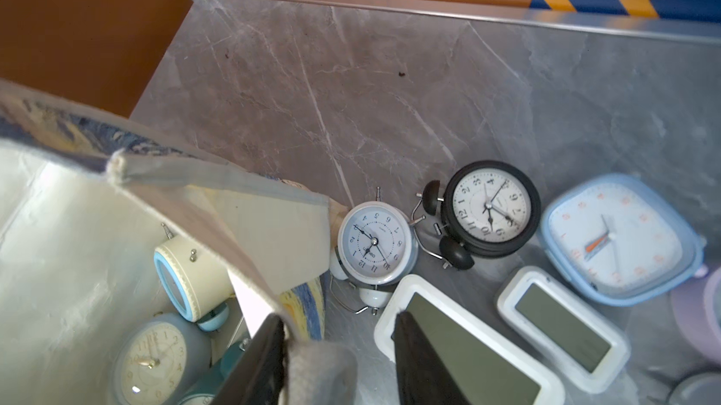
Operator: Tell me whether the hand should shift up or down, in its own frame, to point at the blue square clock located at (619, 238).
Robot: Down.
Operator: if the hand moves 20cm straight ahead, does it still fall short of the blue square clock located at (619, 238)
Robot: No.
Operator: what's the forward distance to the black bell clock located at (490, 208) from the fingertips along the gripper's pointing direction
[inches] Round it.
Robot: 7in.
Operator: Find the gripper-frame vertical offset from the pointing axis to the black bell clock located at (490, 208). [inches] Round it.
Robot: Down: 3in.
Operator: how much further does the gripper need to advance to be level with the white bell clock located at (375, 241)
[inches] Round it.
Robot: 7in.
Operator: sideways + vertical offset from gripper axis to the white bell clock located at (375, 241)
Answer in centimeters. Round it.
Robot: Right: 3cm and down: 11cm.
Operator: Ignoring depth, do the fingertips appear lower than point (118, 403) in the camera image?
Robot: No.
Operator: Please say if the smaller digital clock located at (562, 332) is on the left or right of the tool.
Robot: Right.
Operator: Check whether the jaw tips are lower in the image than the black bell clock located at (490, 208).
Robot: Yes.
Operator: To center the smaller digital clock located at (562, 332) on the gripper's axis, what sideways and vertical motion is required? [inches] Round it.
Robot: Right: 7in and down: 5in.
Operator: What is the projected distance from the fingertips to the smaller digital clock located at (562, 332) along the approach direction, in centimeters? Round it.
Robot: 10cm.
